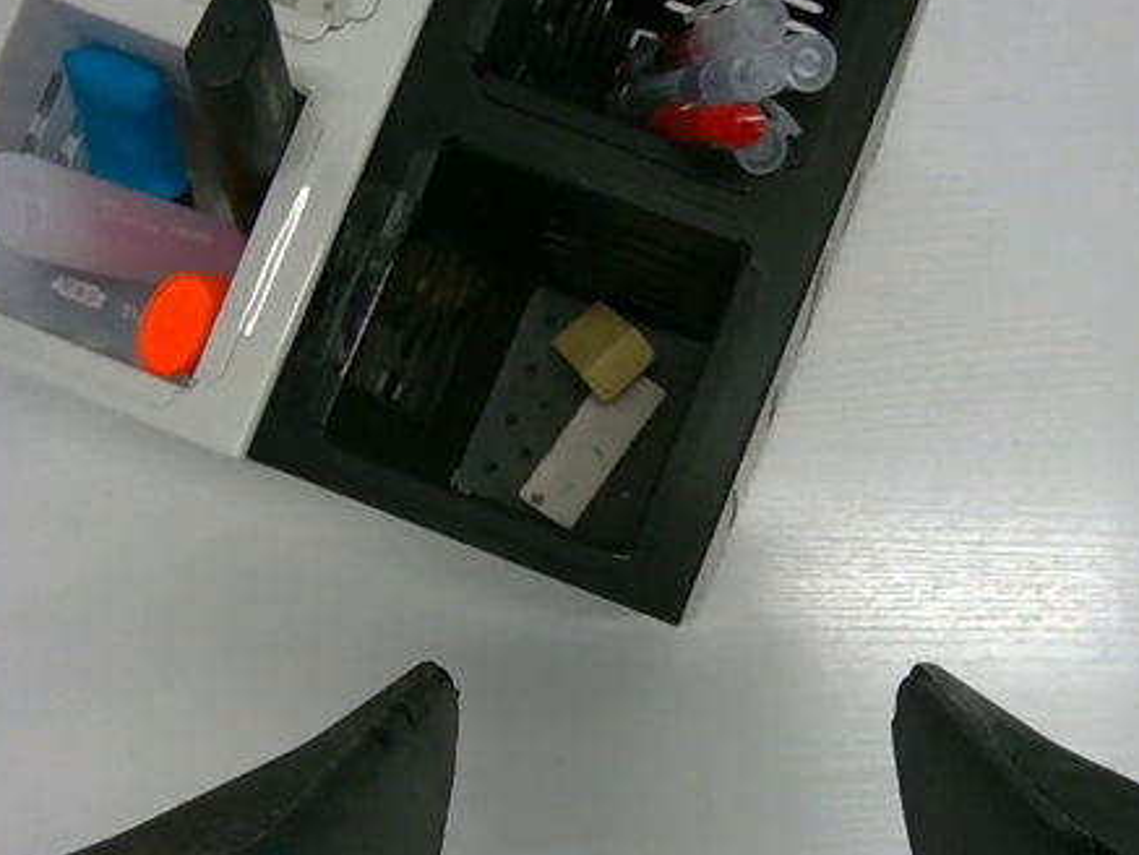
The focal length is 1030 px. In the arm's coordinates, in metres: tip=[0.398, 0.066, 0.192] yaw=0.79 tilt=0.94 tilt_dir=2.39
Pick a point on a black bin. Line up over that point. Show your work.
Black bin: pixel (514, 207)
Going straight down, the gripper lands at: (710, 653)
Offset right in the picture ≈ -0.046 m
Offset up in the picture ≈ 0.116 m
Picture right, in the arm's axes = (cos(yaw), sin(yaw)) = (cos(0.79), sin(0.79)) = (0.704, 0.710)
Picture up, in the arm's axes = (-sin(yaw), cos(yaw)) = (-0.710, 0.704)
Move = offset right × picture right + offset up × picture up = -0.046 × (0.704, 0.710) + 0.116 × (-0.710, 0.704) = (-0.115, 0.049) m
New position = tip + move = (0.398, 0.066) + (-0.115, 0.049) = (0.283, 0.115) m
Distance to move = √((-0.115)² + 0.049²) = 0.125 m
Lined up before the move (within 0.02 m)? 0.125 ≥ 0.02, so no
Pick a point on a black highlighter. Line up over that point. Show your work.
Black highlighter: pixel (248, 105)
Going straight down, the gripper lands at: (710, 653)
Offset right in the picture ≈ -0.089 m
Offset up in the picture ≈ 0.116 m
Picture right, in the arm's axes = (cos(yaw), sin(yaw)) = (cos(0.79), sin(0.79)) = (0.704, 0.710)
Picture up, in the arm's axes = (-sin(yaw), cos(yaw)) = (-0.710, 0.704)
Move = offset right × picture right + offset up × picture up = -0.089 × (0.704, 0.710) + 0.116 × (-0.710, 0.704) = (-0.145, 0.018) m
New position = tip + move = (0.398, 0.066) + (-0.145, 0.018) = (0.253, 0.084) m
Distance to move = √((-0.145)² + 0.018²) = 0.146 m
Lined up before the move (within 0.02 m)? 0.146 ≥ 0.02, so no
